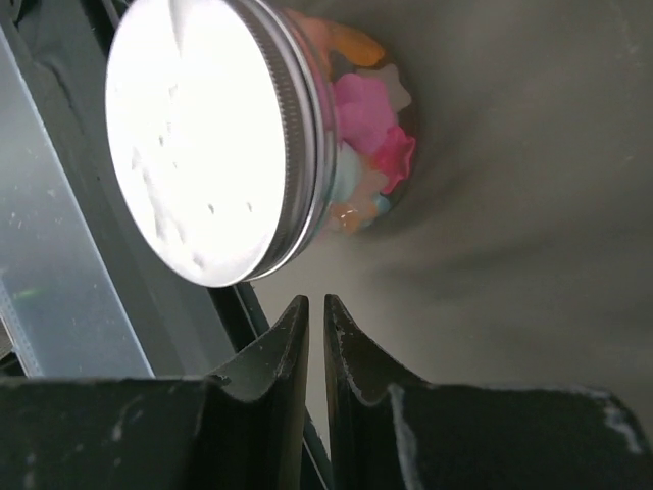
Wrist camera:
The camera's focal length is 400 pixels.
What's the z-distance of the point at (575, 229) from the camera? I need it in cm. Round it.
12 centimetres

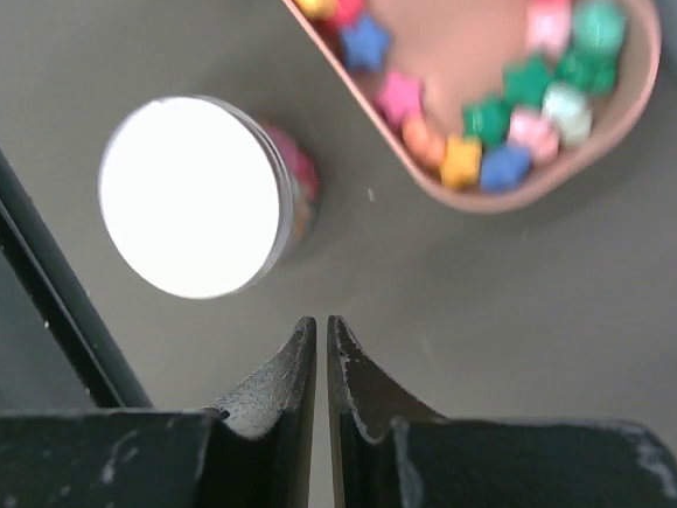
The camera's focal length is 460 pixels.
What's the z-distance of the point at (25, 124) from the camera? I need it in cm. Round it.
28 centimetres

